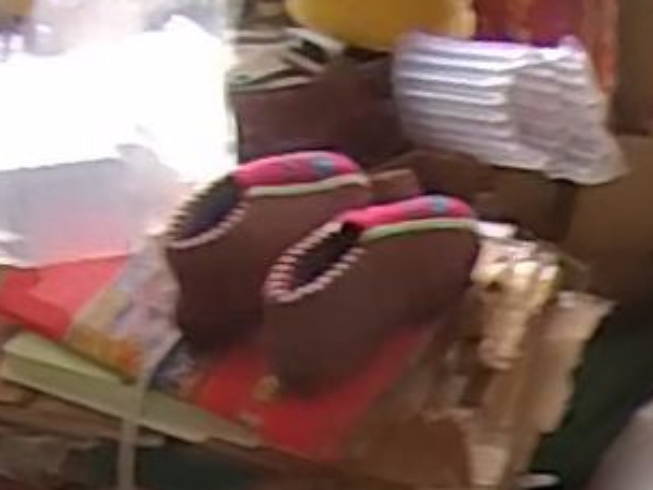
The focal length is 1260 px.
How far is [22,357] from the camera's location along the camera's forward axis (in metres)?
1.35

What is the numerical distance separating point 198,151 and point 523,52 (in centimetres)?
37.3

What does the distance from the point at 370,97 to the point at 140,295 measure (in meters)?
0.36

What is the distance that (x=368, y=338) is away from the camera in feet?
3.83

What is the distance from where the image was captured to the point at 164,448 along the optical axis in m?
1.26

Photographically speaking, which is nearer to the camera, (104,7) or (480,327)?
(480,327)

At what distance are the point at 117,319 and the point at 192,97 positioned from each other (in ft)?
0.89

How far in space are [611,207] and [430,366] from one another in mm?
302

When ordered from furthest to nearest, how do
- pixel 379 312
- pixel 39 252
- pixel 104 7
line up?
1. pixel 104 7
2. pixel 39 252
3. pixel 379 312

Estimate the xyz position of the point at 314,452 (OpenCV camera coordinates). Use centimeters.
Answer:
(-1.1, 19.9, 120.4)

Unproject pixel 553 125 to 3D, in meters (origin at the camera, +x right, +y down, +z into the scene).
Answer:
(0.249, -0.131, 1.385)

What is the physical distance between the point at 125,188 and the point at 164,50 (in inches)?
8.88

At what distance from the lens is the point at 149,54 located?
1.47 metres

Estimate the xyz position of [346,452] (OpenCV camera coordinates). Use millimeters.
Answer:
(19, 197, 1191)

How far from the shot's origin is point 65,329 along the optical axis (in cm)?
135.4

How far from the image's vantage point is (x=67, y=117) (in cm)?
143.9

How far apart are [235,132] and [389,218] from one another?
13.41 inches

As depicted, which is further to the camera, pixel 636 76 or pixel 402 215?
pixel 636 76

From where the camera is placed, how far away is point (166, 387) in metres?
1.26

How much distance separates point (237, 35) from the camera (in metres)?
1.55

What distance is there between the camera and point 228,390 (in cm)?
121.8

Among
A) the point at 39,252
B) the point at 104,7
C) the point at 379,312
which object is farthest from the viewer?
the point at 104,7

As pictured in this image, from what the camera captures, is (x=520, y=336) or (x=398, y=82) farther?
(x=398, y=82)
